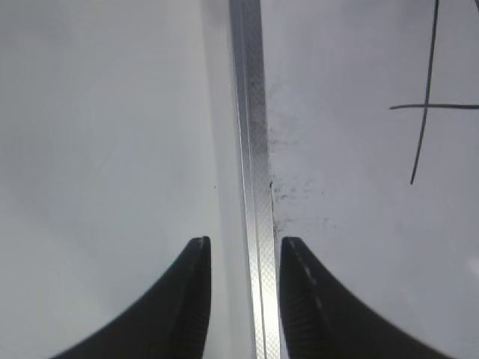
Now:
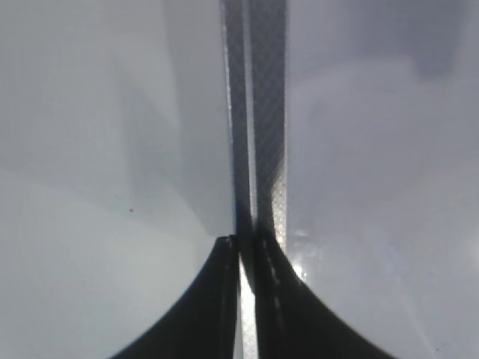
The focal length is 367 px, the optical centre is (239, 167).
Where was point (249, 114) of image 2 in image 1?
[241, 16]
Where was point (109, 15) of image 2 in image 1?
out of view
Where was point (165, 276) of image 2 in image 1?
[194, 126]
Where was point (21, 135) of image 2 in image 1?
[120, 33]
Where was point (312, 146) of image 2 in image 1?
[276, 35]
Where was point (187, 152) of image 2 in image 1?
[208, 43]
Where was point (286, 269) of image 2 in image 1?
on the gripper
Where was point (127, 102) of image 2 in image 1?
[177, 13]
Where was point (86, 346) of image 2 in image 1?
[143, 179]
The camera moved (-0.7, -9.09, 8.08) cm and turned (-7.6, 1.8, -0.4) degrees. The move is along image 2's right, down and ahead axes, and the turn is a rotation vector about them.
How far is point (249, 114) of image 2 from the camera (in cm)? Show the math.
Match in image 1: (241, 16)
Lens distortion: small
Corrected for the turn = (241, 16) rotated by (7.6, -1.8, 0.4) degrees = (231, -45)
Disparity in y = -45 - 114 = -159 px
Pixels from centre = -45 - 167 = -212 px
Depth = (focal length · move down - pixels from centre · move ahead) / disparity = (367 · (-9.09) - (-212) · 8.08) / (-159) = (-3336.03 - (-1712.96)) / (-159) = -1623.07 / (-159) = 10.2 cm
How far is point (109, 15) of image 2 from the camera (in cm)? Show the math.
Match in image 1: out of view, so can't triangulate
Depth ≈ 9.7 cm
